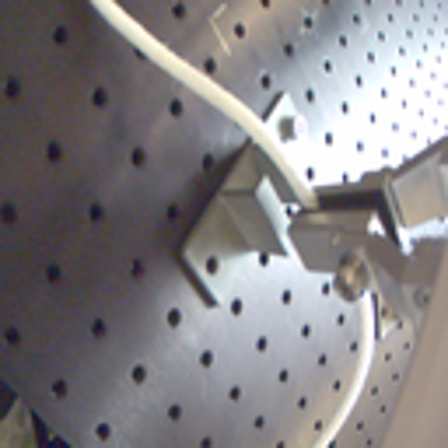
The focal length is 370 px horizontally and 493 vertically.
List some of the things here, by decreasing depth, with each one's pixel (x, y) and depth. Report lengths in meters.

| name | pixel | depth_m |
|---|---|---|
| metal bolt | [292, 127] | 0.189 |
| gray metal bracket | [246, 215] | 0.162 |
| perforated metal panel | [106, 162] | 0.140 |

